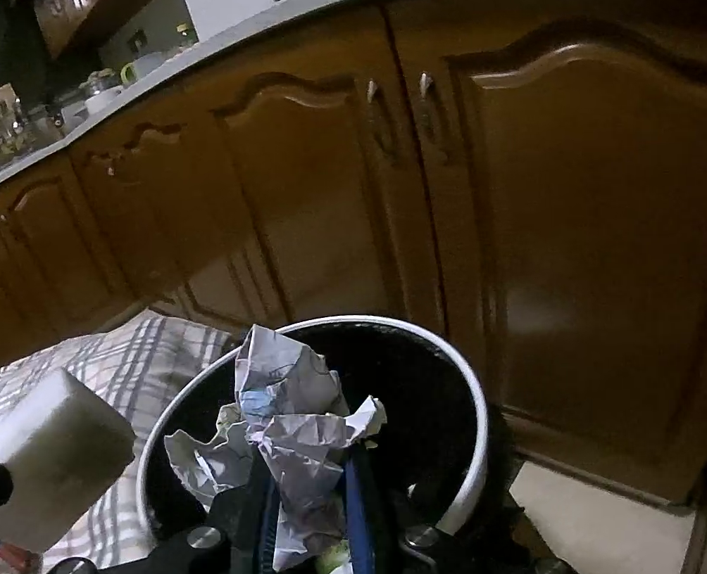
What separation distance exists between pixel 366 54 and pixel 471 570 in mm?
530

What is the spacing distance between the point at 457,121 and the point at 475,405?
0.362 m

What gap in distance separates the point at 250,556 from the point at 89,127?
134.5 cm

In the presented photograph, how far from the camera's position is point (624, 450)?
1.738ft

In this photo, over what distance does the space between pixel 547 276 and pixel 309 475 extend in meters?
0.475

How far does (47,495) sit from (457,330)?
582 millimetres

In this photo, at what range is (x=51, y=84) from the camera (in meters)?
1.648

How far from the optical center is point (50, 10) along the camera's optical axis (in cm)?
135.3

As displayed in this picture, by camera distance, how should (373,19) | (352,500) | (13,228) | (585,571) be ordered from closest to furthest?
1. (352,500)
2. (373,19)
3. (585,571)
4. (13,228)

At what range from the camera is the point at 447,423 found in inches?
9.68

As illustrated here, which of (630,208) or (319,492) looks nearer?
(319,492)

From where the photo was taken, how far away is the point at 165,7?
1.381 meters

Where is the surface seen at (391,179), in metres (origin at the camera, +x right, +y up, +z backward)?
(0.052, 0.144, -0.565)

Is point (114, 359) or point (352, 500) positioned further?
point (114, 359)

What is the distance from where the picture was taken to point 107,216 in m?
1.335

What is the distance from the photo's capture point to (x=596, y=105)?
0.353 meters

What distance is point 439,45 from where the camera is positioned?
16.47 inches

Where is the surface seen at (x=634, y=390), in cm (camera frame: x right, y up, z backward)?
(37.9, -12.2, -47.9)

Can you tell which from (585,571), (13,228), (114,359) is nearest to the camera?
(114,359)

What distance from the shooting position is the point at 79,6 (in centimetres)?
121.0

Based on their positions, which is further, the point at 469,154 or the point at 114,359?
the point at 469,154

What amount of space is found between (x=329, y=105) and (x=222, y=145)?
0.920 ft

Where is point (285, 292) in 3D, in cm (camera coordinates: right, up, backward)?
(-13.9, -1.2, -88.5)
